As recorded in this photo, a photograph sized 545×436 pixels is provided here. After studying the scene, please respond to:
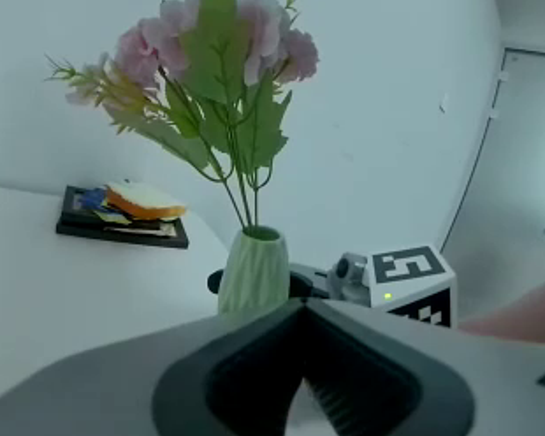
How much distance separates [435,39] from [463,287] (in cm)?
190.5

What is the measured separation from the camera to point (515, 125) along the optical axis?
4.747 ft

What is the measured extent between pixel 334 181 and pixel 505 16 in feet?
7.346

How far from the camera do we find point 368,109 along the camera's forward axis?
79.4 centimetres

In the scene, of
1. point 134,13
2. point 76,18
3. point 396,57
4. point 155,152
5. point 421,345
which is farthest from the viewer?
point 396,57

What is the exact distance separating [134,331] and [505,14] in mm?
2817

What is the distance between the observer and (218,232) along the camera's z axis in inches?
26.89

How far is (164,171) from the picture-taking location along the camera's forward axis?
53.1cm

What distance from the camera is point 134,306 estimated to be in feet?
0.966

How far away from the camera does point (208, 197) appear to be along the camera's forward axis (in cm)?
61.8

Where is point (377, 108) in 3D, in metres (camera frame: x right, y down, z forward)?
(0.362, -0.375, 0.817)

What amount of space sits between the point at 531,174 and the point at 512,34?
1148 mm

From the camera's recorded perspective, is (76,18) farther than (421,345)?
Yes

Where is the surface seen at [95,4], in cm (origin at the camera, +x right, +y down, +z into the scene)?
(-31.0, -33.9, 31.4)

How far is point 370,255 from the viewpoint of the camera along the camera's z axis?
0.230 m

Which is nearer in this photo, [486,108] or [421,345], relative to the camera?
[421,345]

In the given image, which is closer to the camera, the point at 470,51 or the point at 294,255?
the point at 294,255

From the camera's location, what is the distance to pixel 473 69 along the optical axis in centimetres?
117.3

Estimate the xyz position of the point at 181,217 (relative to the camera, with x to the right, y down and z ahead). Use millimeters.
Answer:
(-191, 1, 556)

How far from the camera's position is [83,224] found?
1.185ft

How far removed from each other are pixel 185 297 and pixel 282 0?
2.035ft

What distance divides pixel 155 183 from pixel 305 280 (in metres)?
0.415

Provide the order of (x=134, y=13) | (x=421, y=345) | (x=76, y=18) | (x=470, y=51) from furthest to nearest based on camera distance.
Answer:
(x=470, y=51) > (x=134, y=13) > (x=76, y=18) > (x=421, y=345)
